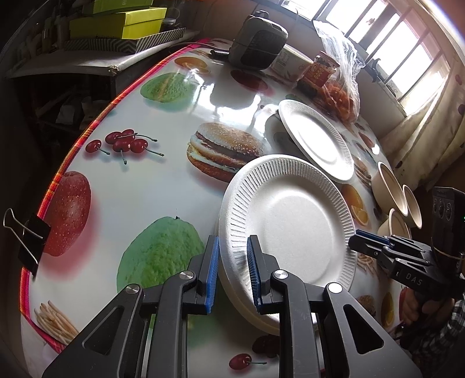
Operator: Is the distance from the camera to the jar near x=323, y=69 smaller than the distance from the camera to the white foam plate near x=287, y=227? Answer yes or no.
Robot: no
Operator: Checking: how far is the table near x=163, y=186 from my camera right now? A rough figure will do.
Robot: 6 inches
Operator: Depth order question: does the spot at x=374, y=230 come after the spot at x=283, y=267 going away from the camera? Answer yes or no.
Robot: yes
